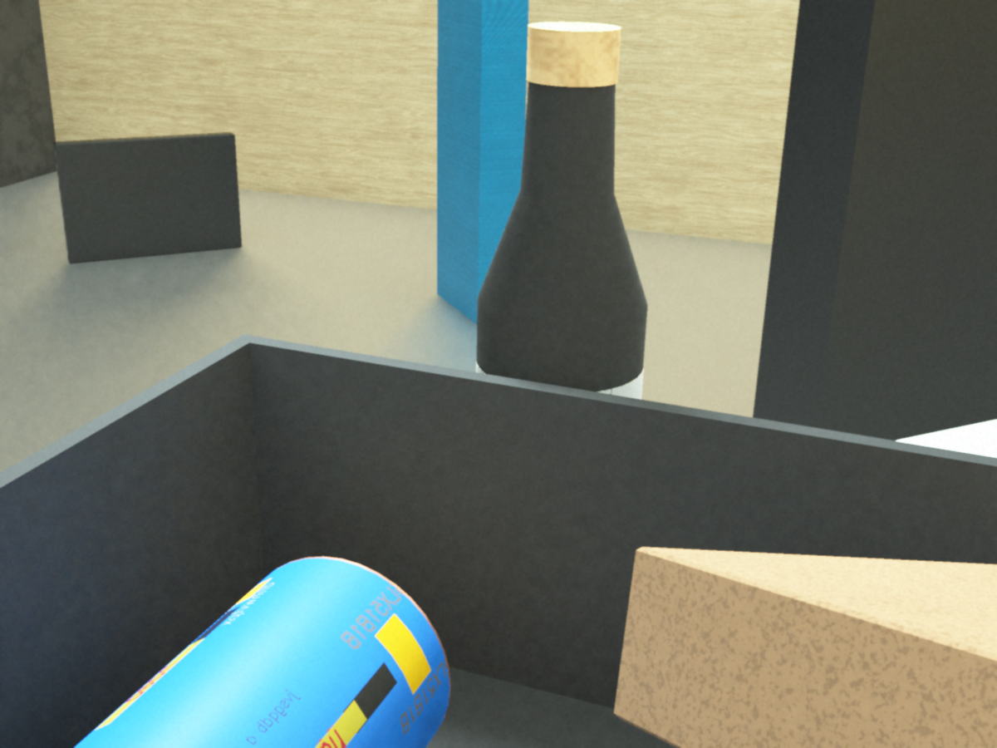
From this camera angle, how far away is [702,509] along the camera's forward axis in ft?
1.22

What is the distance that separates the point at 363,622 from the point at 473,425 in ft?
0.35

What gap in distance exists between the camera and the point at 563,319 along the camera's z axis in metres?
0.38

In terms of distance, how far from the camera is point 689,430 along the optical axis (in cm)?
36.5

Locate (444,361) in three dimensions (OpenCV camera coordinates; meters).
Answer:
(-0.122, -0.029, 2.651)

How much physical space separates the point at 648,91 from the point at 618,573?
3.38m

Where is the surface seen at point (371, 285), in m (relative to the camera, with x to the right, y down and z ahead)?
(-0.346, -0.241, 3.167)

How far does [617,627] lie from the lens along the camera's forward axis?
15.75 inches

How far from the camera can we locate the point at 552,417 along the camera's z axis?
0.38 m

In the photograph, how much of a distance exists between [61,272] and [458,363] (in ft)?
4.22

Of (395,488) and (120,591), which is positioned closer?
(120,591)

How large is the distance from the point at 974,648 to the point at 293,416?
29.1cm

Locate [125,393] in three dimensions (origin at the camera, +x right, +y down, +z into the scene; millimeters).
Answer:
(-784, 41, 2438)

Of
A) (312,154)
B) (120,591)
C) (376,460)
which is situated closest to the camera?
(120,591)

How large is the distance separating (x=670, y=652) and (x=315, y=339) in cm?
259.3

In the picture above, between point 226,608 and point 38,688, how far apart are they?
9.8cm

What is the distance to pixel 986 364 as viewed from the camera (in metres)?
1.91

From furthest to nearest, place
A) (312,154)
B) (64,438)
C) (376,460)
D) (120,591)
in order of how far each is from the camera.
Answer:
(312,154)
(376,460)
(120,591)
(64,438)

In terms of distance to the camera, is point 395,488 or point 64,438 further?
point 395,488

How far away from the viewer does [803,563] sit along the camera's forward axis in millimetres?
240

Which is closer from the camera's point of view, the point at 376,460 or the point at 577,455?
the point at 577,455

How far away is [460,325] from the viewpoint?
2.88 m

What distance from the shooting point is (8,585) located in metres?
0.32
